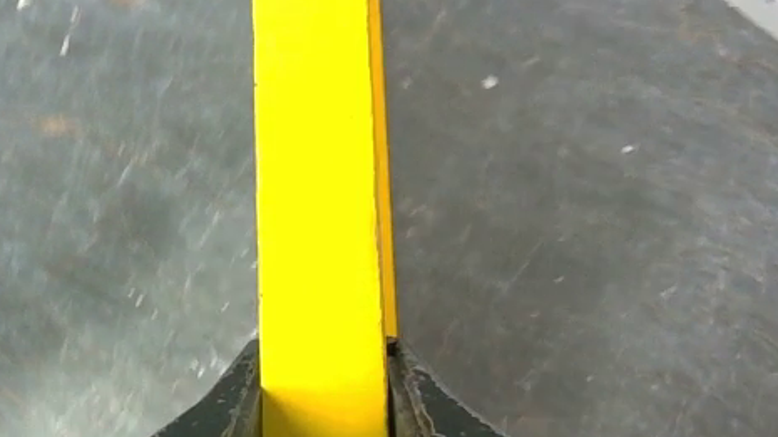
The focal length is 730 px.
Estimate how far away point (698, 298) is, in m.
0.446
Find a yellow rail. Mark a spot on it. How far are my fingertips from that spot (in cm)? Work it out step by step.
Where the fingertips would meet: at (331, 352), depth: about 15.0 cm
Yellow rail: at (320, 109), depth: about 12.6 cm
Forward = object depth - fingertip depth = 12.6 - 15.0 = -2.4 cm
Right of the fingertips: about -0.2 cm
Down from the fingertips: about -4.5 cm
Straight-line distance = sqrt(forward^2 + right^2 + down^2) = sqrt((-2.4)^2 + (-0.2)^2 + (-4.5)^2) = 5.1 cm
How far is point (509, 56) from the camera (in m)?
0.476
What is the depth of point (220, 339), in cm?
45.5
